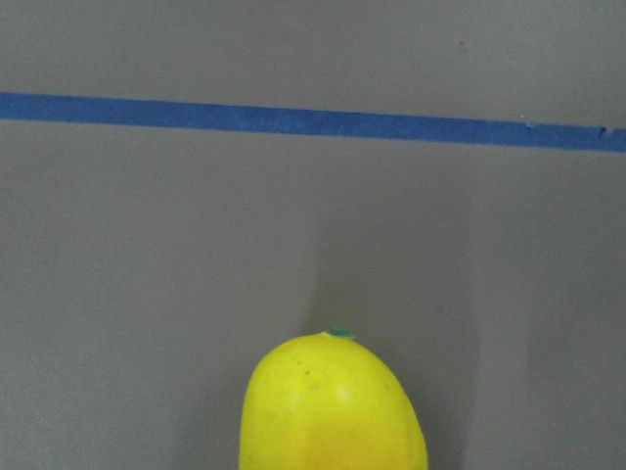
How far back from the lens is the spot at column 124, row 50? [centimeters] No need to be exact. 17 cm.
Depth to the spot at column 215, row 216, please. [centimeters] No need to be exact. 18 cm.
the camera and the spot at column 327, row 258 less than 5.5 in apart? No.
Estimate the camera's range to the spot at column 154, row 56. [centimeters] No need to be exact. 17 cm.
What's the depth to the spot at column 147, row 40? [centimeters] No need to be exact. 17 cm.
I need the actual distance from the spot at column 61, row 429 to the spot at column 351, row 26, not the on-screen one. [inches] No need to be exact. 8 in.
